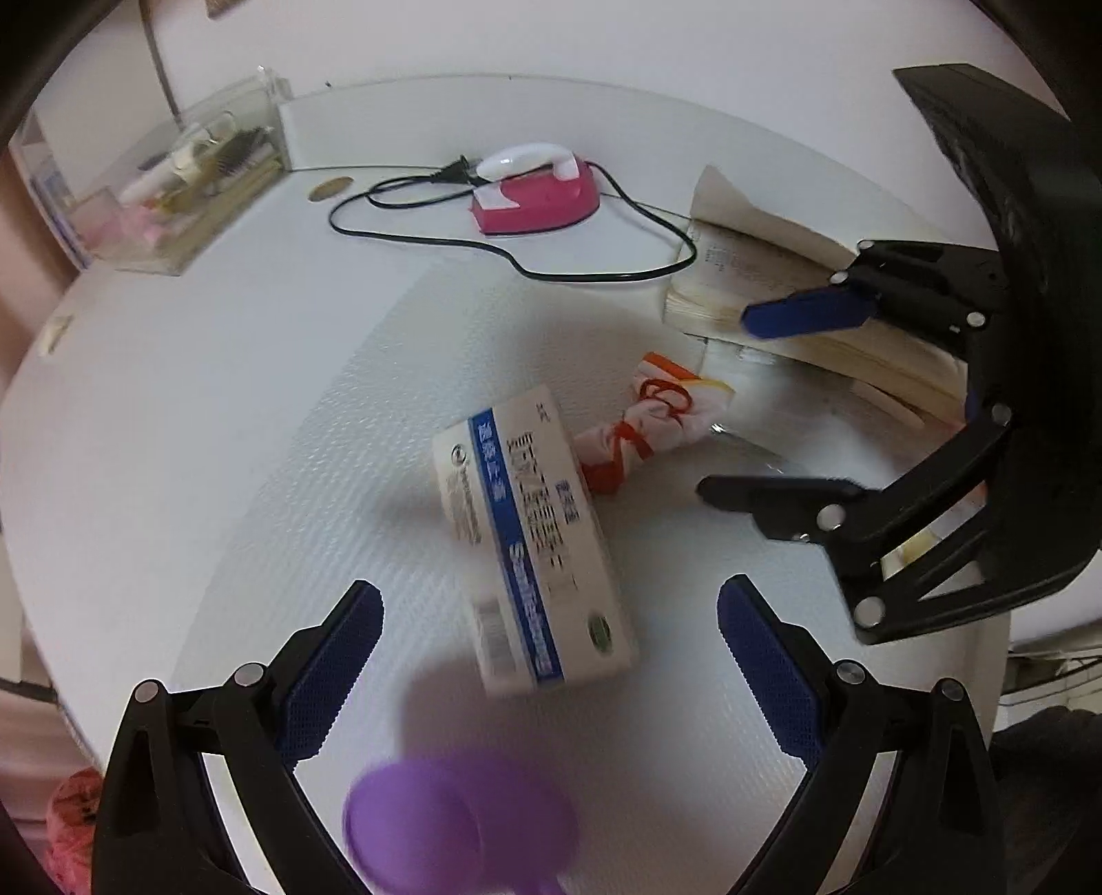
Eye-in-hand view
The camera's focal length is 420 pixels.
Prompt: Could you figure out which of the ribbed mat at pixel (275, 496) and the matt cardboard box is farther away?
Response: the ribbed mat

Prompt: is the matt cardboard box over 7 centimetres wide
(Y/N)
Response: N

